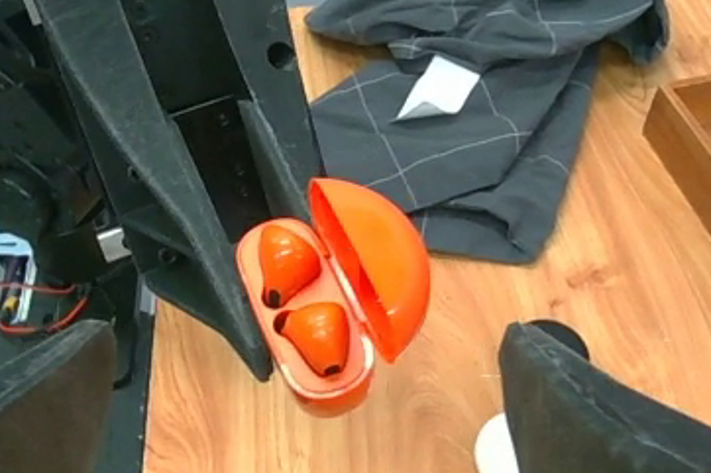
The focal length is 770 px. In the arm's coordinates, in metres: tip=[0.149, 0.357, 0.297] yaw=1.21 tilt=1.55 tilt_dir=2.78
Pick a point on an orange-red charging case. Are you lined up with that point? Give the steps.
Orange-red charging case: pixel (376, 265)
Where the gripper would land if lowered straight down: (309, 392)
Error right in the image ≈ 0.014 m
Error up in the image ≈ 0.019 m
Image right, in the arm's axes = (cos(yaw), sin(yaw)) = (cos(1.21), sin(1.21)) = (0.353, 0.936)
Image up, in the arm's axes = (-sin(yaw), cos(yaw)) = (-0.936, 0.353)
Move = error right * image right + error up * image up = 0.014 * (0.353, 0.936) + 0.019 * (-0.936, 0.353) = (-0.013, 0.020) m
New position = tip + move = (0.149, 0.357) + (-0.013, 0.020) = (0.136, 0.377) m
Length of the move = sqrt((-0.013)^2 + 0.020^2) = 0.024 m
Lined up (within 0.02 m)? 0.024 >= 0.02, so no
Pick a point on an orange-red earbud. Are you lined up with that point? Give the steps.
Orange-red earbud: pixel (289, 258)
Where the gripper would land if lowered straight down: (309, 392)
Error right in the image ≈ -0.005 m
Error up in the image ≈ 0.028 m
Image right, in the arm's axes = (cos(yaw), sin(yaw)) = (cos(1.21), sin(1.21)) = (0.353, 0.936)
Image up, in the arm's axes = (-sin(yaw), cos(yaw)) = (-0.936, 0.353)
Move = error right * image right + error up * image up = -0.005 * (0.353, 0.936) + 0.028 * (-0.936, 0.353) = (-0.028, 0.005) m
New position = tip + move = (0.149, 0.357) + (-0.028, 0.005) = (0.121, 0.362) m
Length of the move = sqrt((-0.028)^2 + 0.005^2) = 0.028 m
Lined up (within 0.02 m)? 0.028 >= 0.02, so no
